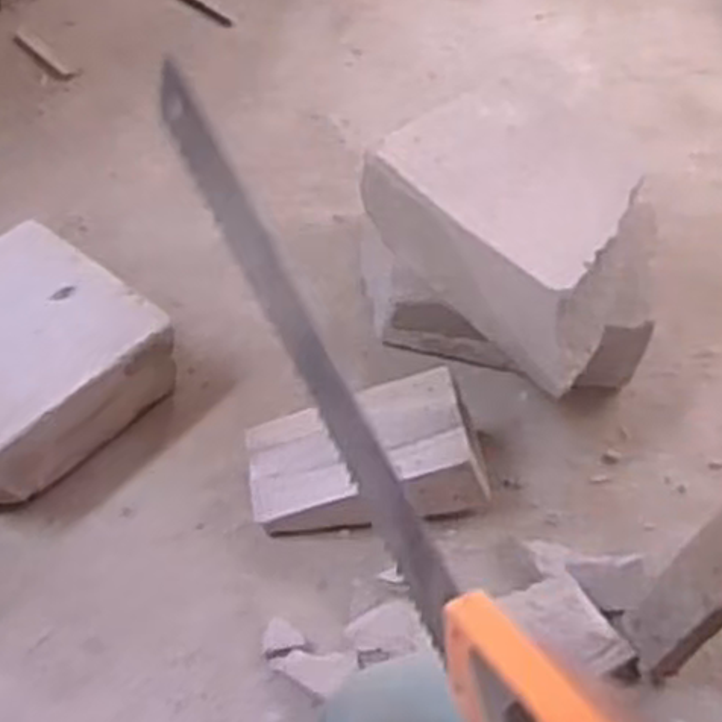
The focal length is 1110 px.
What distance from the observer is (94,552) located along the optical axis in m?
0.967

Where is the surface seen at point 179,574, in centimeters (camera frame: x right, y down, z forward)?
(-15.7, 18.5, 95.9)

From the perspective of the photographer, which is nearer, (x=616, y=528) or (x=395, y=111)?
(x=616, y=528)

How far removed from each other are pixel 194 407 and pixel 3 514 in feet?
0.680

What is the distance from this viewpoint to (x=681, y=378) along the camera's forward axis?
1152 millimetres

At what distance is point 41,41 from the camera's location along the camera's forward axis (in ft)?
4.530

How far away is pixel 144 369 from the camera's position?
40.32 inches

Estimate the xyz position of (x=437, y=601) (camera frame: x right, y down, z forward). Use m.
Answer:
(0.037, 0.118, 0.546)

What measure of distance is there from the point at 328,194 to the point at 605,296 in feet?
1.239

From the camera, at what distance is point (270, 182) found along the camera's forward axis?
1.261m

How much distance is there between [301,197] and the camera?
125.7 centimetres

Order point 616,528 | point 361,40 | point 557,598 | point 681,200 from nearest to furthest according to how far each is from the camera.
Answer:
point 557,598
point 616,528
point 681,200
point 361,40

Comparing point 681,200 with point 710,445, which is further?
point 681,200

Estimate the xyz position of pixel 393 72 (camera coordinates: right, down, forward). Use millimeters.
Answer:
(41, -364, 1408)

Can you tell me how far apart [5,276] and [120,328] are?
0.116 metres

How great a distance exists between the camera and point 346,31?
1451 millimetres

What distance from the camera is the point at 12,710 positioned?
2.868 ft

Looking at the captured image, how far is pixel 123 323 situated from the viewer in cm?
100.3

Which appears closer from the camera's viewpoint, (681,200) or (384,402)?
(384,402)

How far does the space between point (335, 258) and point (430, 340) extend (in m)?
0.161

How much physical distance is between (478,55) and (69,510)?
32.39 inches

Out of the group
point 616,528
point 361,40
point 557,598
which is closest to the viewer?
point 557,598

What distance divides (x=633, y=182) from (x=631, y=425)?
0.797 feet
